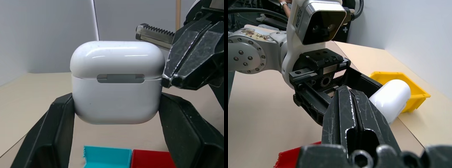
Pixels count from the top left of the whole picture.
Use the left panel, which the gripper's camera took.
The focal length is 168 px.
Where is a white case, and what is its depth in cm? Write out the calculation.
Position in the image: (117, 83)
Edges: (72, 82), (160, 82)
Apparent size = 160 − 72 = 88 px
Real size ≈ 4.4 cm
Depth = focal length × real size ÷ apparent size = 168 × 4.4 ÷ 88 = 8.4 cm
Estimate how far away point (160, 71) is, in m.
0.08
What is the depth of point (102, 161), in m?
0.25
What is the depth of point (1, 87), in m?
0.74
